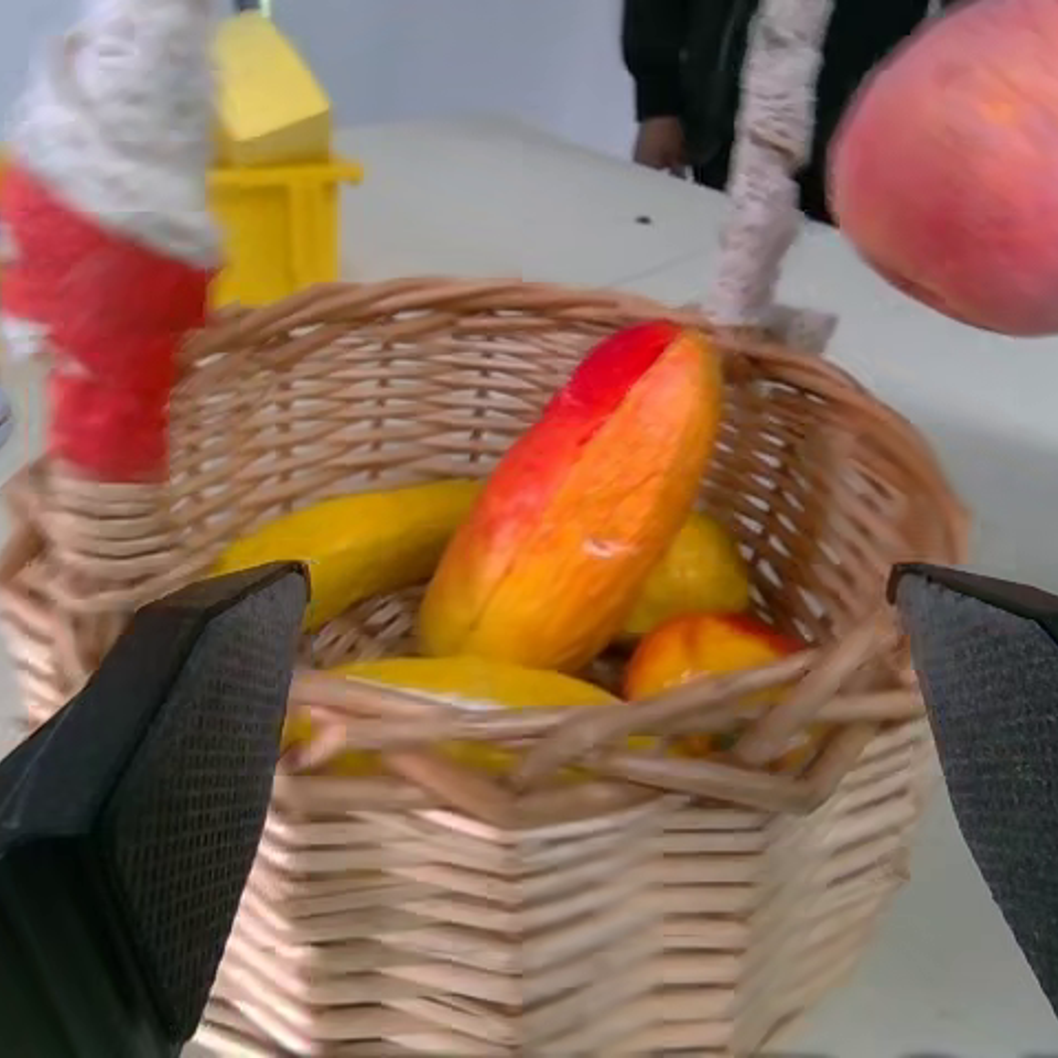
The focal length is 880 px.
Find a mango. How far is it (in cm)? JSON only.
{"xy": [578, 505], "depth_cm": 20.4}
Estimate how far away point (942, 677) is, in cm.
9.2
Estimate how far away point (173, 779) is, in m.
0.07
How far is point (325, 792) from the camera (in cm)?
11.6
